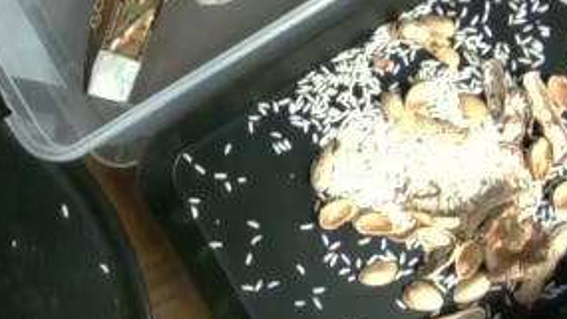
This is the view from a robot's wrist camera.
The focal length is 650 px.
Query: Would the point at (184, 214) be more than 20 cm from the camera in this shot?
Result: yes
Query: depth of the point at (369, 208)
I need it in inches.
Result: 13.8
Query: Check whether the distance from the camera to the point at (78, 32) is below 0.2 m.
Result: no
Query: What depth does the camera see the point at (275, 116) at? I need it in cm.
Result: 35.6
